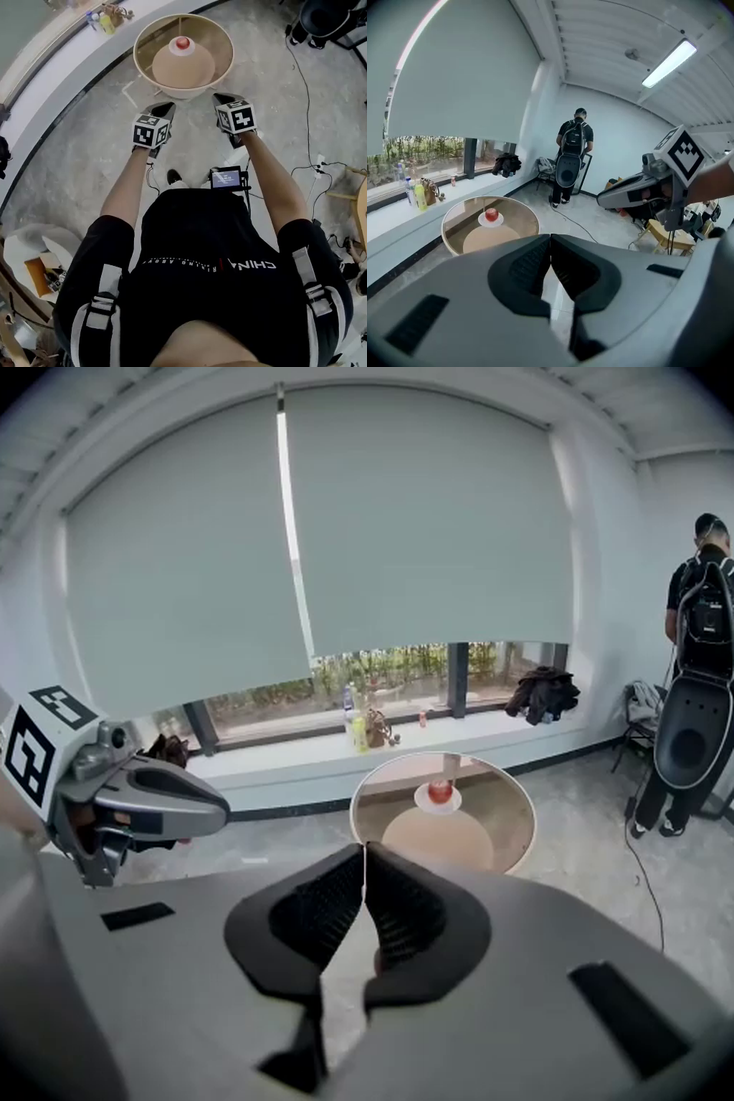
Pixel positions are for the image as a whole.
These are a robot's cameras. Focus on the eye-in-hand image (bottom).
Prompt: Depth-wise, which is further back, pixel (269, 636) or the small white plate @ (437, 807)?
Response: Pixel (269, 636) is more distant.

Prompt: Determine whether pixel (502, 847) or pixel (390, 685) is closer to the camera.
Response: It looks like pixel (502, 847) is nearer.

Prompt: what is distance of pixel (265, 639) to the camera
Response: 1054 mm, roughly.

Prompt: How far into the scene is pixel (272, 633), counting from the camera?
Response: It's 1047 mm away.

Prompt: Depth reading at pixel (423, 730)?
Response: Looks like 1364 mm.

